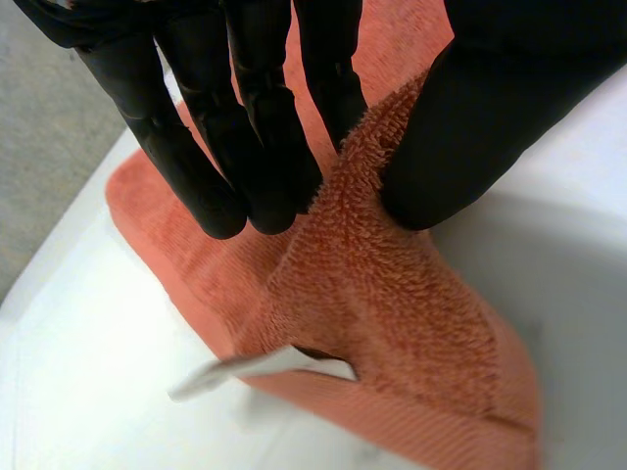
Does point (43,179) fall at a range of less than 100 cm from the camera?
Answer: yes
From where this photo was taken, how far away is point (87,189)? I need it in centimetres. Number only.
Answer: 53.5
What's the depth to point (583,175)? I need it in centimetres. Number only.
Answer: 14.0
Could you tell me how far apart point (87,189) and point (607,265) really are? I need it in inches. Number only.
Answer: 23.2
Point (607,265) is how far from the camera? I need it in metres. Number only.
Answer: 0.124
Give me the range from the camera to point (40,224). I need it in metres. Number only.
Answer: 0.544
